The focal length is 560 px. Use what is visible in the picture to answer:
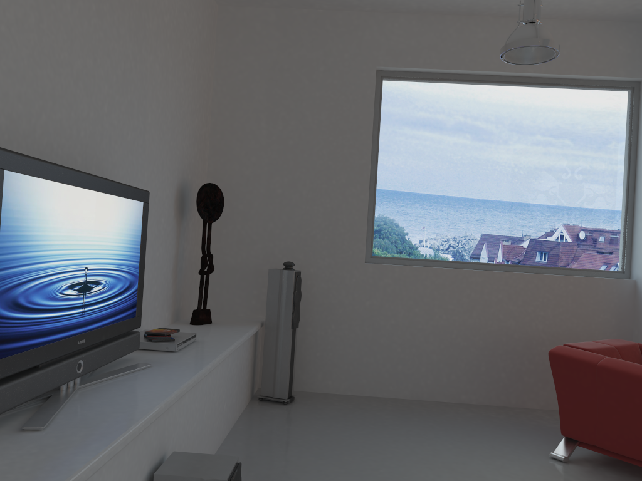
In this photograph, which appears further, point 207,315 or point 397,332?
point 397,332

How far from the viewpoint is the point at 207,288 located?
4461 millimetres

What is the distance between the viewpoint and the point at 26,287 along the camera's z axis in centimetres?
193

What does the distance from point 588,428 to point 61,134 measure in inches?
141

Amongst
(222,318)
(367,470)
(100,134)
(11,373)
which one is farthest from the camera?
(222,318)

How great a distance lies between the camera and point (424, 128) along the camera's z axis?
204 inches

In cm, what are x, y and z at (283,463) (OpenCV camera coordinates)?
(-23, 135, 335)

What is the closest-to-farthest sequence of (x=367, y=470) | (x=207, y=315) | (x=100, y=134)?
(x=100, y=134) < (x=367, y=470) < (x=207, y=315)

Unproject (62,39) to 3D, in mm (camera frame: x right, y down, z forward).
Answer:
(-1172, -911, 2519)

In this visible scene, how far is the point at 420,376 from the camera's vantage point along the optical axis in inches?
197

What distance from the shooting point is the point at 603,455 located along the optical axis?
3.84 metres

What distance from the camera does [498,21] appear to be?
5028 millimetres

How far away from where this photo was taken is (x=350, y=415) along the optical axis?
441 centimetres

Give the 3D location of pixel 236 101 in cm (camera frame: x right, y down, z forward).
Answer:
(-78, -128, 514)

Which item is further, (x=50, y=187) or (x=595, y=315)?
(x=595, y=315)

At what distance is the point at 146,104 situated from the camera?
3.57m

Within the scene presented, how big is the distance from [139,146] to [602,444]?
351 cm

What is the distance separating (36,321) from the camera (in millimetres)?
2006

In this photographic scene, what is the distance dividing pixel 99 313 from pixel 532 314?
3.80 m

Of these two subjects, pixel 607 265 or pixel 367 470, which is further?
pixel 607 265

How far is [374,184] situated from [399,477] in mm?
2710

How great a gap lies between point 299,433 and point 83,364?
194cm

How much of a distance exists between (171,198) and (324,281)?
63.5 inches
